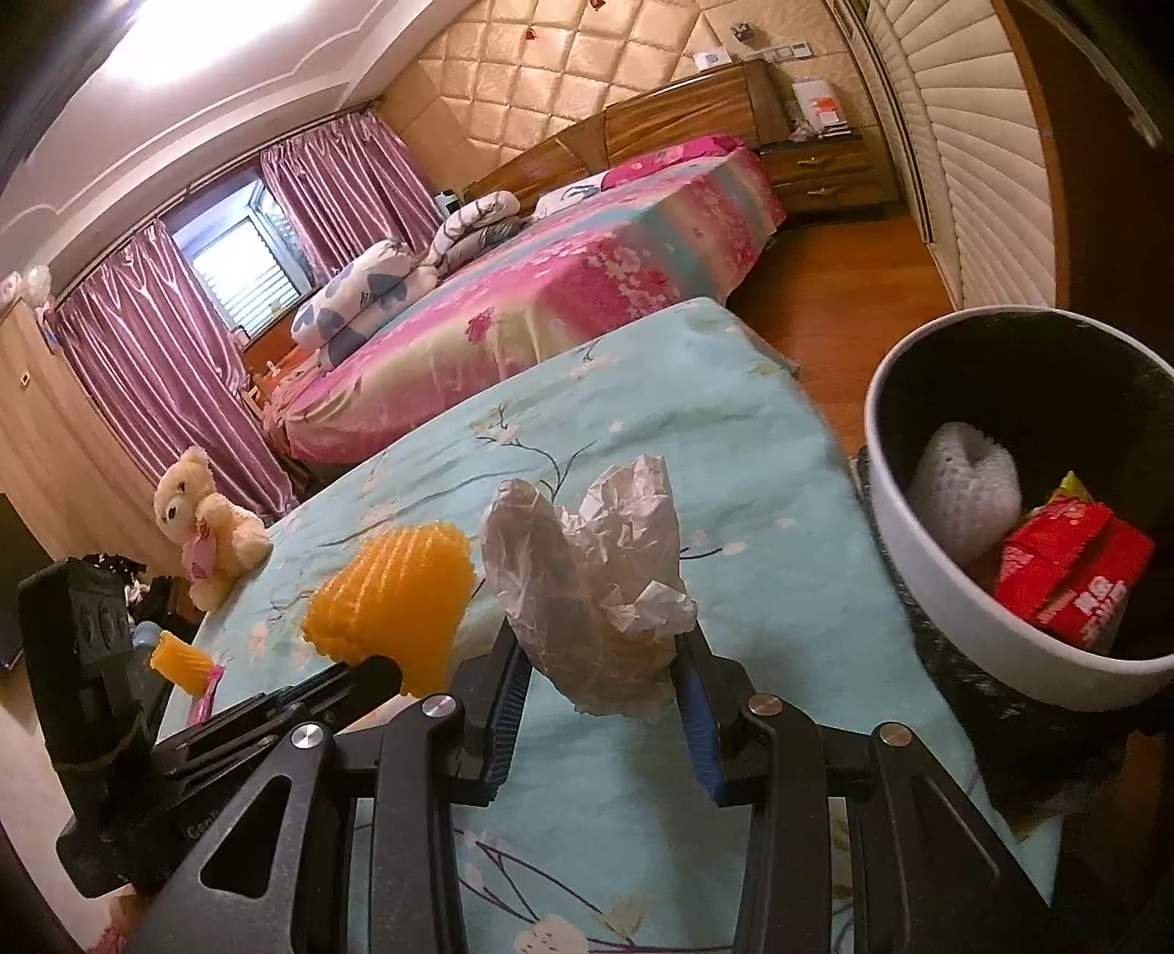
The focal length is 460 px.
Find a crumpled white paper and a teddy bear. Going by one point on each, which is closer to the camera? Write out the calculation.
Crumpled white paper: at (595, 566), depth: about 10.6 cm
Teddy bear: at (202, 525), depth: about 45.4 cm
Compare the depths: 10.6 < 45.4
Closer: crumpled white paper
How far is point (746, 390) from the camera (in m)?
0.24
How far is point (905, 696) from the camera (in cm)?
10.5
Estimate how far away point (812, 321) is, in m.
1.11
